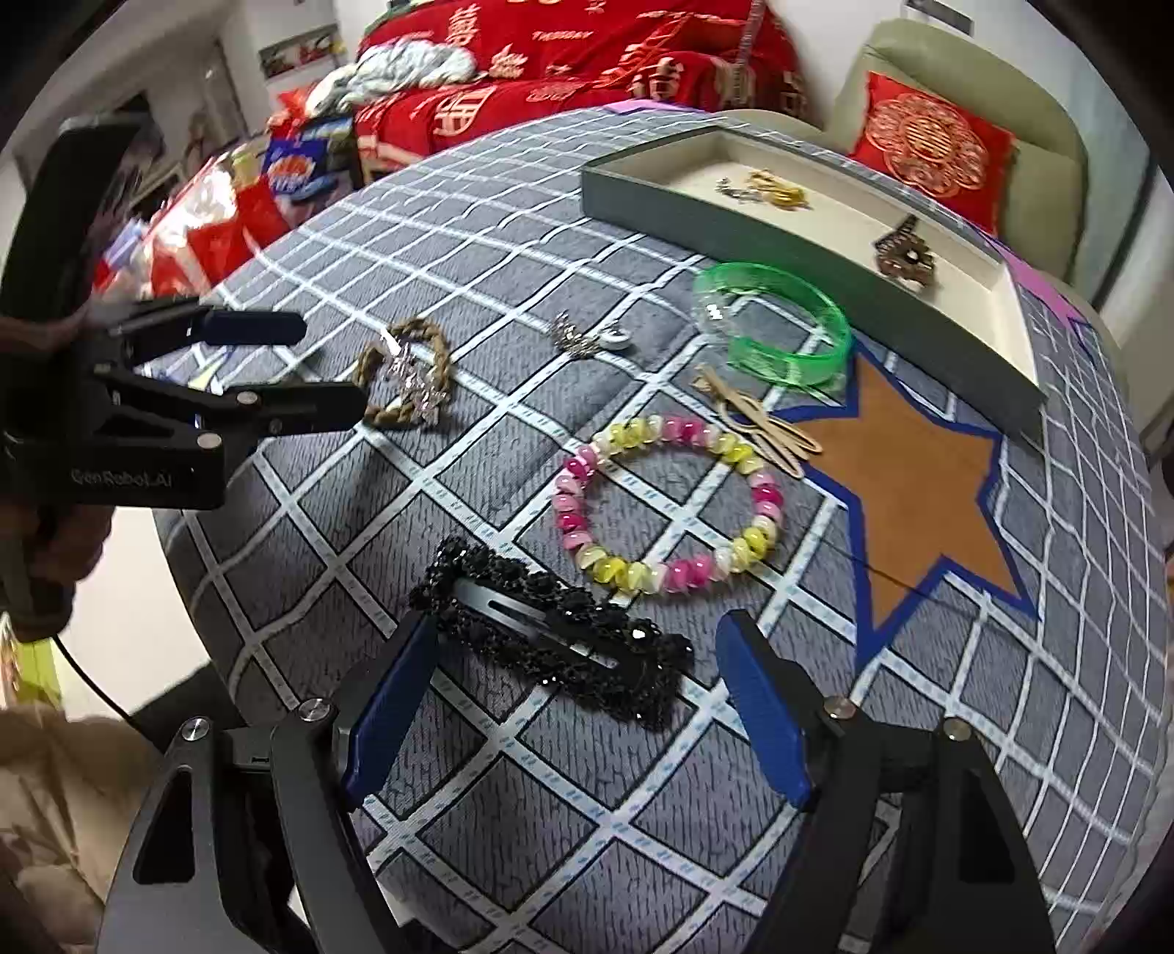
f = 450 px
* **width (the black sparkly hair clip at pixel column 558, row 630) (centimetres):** 2.9
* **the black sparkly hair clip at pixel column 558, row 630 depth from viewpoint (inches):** 4.7
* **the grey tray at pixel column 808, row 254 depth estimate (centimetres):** 17.2
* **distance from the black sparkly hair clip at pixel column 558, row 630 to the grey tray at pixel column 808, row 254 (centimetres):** 20.1
